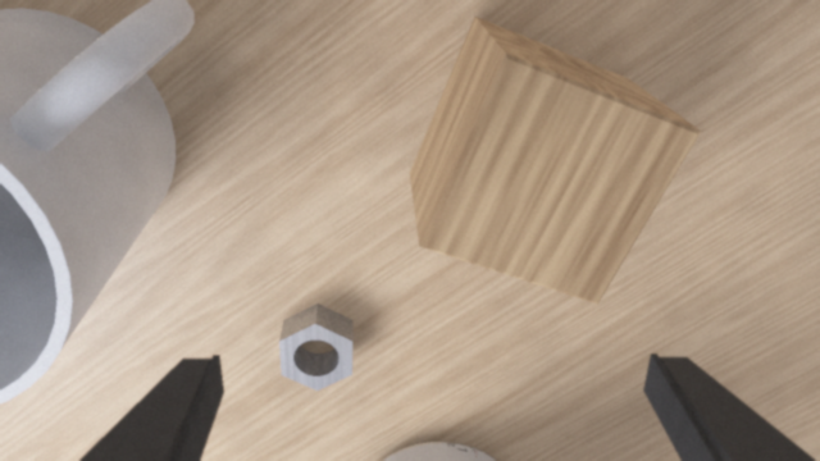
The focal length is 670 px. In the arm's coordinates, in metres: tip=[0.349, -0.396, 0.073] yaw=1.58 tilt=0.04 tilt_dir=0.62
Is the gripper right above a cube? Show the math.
Cube: pixel (542, 163)
Where the gripper would land: (411, 183)
Gap right in the picture ≈ 0.030 m
Gap up in the picture ≈ 0.028 m
Picture right, in the arm's axes = (cos(yaw), sin(yaw)) = (cos(1.58), sin(1.58)) = (-0.009, 1.000)
Picture up, in the arm's axes = (-sin(yaw), cos(yaw)) = (-1.000, -0.009)
Move = gap right · picture right + gap up · picture up = 0.030 · (-0.009, 1.000) + 0.028 · (-1.000, -0.009) = (-0.028, 0.030) m
New position = tip + move = (0.349, -0.396) + (-0.028, 0.030) = (0.321, -0.366) m
Length of the move = √((-0.028)² + 0.030²) = 0.041 m
Lined up (within 0.02 m)? 0.041 ≥ 0.02, so no
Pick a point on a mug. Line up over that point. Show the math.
Mug: pixel (76, 174)
Where the gripper would land: (411, 183)
Gap right in the picture ≈ -0.079 m
Gap up in the picture ≈ 0.031 m
Picture right, in the arm's axes = (cos(yaw), sin(yaw)) = (cos(1.58), sin(1.58)) = (-0.009, 1.000)
Picture up, in the arm's axes = (-sin(yaw), cos(yaw)) = (-1.000, -0.009)
Move = gap right · picture right + gap up · picture up = -0.079 · (-0.009, 1.000) + 0.031 · (-1.000, -0.009) = (-0.030, -0.079) m
New position = tip + move = (0.349, -0.396) + (-0.030, -0.079) = (0.319, -0.475) m
Length of the move = √((-0.030)² + (-0.079)²) = 0.085 m
Lined up before moving (within 0.02 m)? 0.085 ≥ 0.02, so no
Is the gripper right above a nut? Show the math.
Nut: pixel (311, 363)
Where the gripper would land: (411, 183)
Gap right in the picture ≈ -0.036 m
Gap up in the picture ≈ -0.070 m
Picture right, in the arm's axes = (cos(yaw), sin(yaw)) = (cos(1.58), sin(1.58)) = (-0.009, 1.000)
Picture up, in the arm's axes = (-sin(yaw), cos(yaw)) = (-1.000, -0.009)
Move = gap right · picture right + gap up · picture up = -0.036 · (-0.009, 1.000) + (-0.070) · (-1.000, -0.009) = (0.070, -0.035) m
New position = tip + move = (0.349, -0.396) + (0.070, -0.035) = (0.419, -0.431) m
Length of the move = √(0.070² + (-0.035)²) = 0.078 m
Lined up (within 0.02 m)? 0.078 ≥ 0.02, so no
